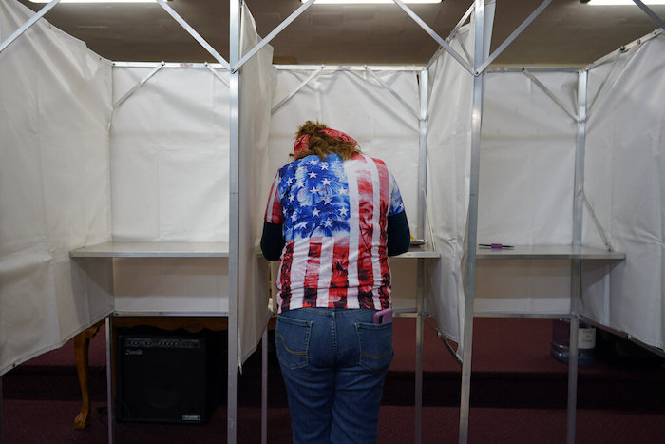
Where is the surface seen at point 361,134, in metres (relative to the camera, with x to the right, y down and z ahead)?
(0.15, -0.44, 2.29)

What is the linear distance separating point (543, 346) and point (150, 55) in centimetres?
493

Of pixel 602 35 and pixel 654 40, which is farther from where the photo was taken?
pixel 602 35

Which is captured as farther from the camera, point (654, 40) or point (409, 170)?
point (409, 170)

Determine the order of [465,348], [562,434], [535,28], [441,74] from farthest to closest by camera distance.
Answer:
[535,28]
[562,434]
[441,74]
[465,348]

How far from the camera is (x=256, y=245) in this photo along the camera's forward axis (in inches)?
70.6

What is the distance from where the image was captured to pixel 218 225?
2.22 m

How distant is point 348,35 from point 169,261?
308 centimetres

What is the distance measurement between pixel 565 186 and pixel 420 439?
1.46 m

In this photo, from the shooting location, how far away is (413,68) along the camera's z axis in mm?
2234

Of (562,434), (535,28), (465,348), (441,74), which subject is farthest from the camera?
(535,28)

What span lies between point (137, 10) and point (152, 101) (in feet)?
7.08

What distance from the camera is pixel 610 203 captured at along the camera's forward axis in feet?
6.54

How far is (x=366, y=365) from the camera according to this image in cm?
127

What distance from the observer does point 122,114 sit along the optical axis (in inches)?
87.0

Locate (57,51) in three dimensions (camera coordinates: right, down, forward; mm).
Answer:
(-1064, -658, 1745)

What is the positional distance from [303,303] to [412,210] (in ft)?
3.89

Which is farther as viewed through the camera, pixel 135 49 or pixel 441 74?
pixel 135 49

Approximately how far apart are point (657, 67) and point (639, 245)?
0.69 meters

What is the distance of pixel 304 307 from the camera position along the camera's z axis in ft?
4.17

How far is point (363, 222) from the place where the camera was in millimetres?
1303

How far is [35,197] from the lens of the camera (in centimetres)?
162

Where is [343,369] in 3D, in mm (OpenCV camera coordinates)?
(31, 419, 1283)
